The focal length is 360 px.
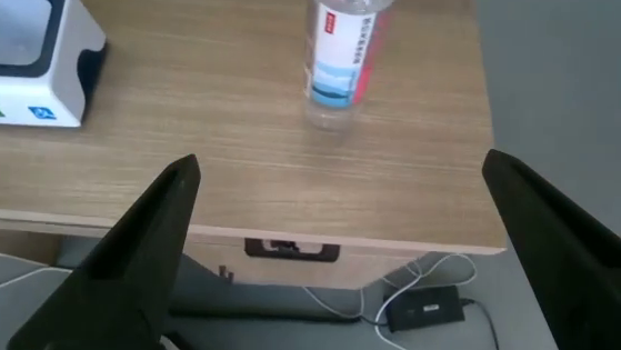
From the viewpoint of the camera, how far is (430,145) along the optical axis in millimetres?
374

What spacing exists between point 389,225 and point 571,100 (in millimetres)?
1368

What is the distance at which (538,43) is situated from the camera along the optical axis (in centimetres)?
143.5

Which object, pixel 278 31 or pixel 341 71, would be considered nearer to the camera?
pixel 341 71

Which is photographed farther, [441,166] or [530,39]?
[530,39]

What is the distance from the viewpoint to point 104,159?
339mm

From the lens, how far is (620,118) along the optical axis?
1309 millimetres

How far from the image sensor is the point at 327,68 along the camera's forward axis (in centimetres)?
27.5

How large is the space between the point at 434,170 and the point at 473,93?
0.362ft

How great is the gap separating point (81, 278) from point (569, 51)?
1.799 m

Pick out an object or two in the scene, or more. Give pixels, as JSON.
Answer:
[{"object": "water bottle", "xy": [343, 46]}]

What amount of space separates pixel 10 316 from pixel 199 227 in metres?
0.873

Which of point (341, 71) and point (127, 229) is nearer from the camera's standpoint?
point (127, 229)

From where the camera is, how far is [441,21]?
1.449ft

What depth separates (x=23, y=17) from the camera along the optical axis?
1.043 feet

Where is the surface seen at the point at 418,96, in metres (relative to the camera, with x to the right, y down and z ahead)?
(0.117, -0.086, 0.396)

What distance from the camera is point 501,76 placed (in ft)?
4.412

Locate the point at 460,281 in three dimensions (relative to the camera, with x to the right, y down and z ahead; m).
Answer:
(0.416, 0.296, 0.998)
